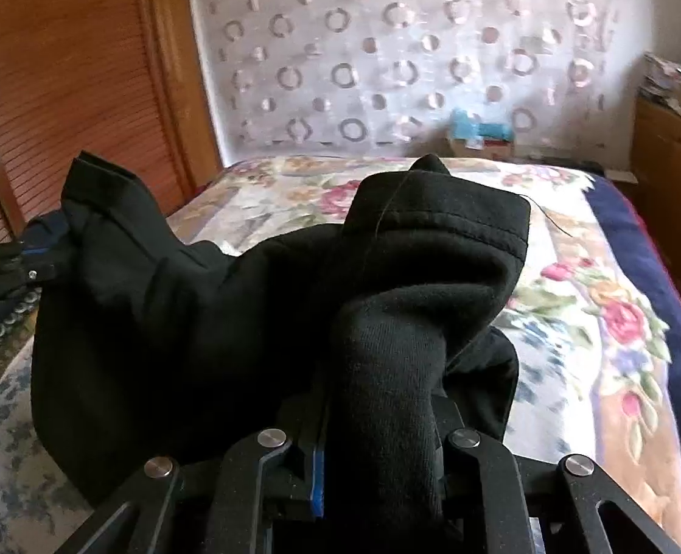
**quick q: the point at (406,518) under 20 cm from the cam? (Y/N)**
Y

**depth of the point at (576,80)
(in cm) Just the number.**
138.9

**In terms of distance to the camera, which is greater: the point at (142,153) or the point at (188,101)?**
point at (188,101)

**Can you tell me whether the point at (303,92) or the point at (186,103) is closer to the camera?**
point at (186,103)

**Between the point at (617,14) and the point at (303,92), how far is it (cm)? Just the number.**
163.3

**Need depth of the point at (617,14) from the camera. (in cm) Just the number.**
110.1

